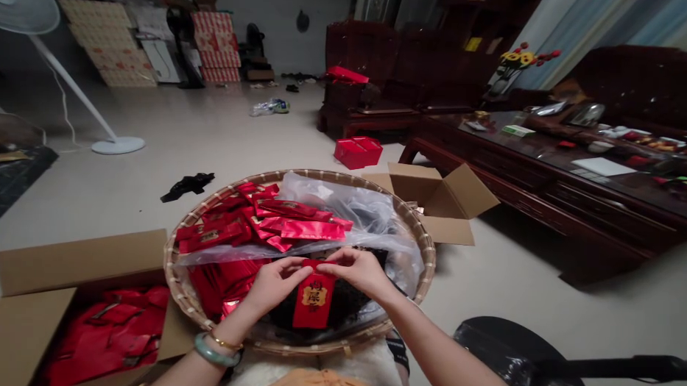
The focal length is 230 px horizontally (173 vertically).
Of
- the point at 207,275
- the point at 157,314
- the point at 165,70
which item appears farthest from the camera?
the point at 165,70

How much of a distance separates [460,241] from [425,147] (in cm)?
96.9

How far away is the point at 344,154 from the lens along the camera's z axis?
1785mm

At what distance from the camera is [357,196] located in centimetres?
68.6

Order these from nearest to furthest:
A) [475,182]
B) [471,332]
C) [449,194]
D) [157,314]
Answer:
[157,314], [471,332], [475,182], [449,194]

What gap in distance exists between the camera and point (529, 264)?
1251mm

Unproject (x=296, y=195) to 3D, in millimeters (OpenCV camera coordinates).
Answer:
(-127, 8, 602)

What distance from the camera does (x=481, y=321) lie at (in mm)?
893

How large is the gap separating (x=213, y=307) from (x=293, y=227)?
0.905ft

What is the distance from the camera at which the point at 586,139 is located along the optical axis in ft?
4.501

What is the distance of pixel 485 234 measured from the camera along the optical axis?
1.328 metres

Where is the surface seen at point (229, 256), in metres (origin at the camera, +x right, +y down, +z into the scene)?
(-0.256, 0.187, 0.485)

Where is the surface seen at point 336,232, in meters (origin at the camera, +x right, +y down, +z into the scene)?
(-0.019, 0.123, 0.534)

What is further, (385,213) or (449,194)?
(449,194)

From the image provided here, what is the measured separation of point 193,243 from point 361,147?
1.479 m

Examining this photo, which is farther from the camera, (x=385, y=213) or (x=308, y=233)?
(x=385, y=213)

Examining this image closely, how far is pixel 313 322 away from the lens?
357 millimetres

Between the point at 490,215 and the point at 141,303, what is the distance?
63.92 inches

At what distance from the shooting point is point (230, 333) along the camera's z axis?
0.279 metres

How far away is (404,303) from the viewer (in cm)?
31.8

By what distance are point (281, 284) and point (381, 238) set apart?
28.5cm

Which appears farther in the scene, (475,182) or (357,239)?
(475,182)

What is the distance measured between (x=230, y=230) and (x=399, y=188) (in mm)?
1461
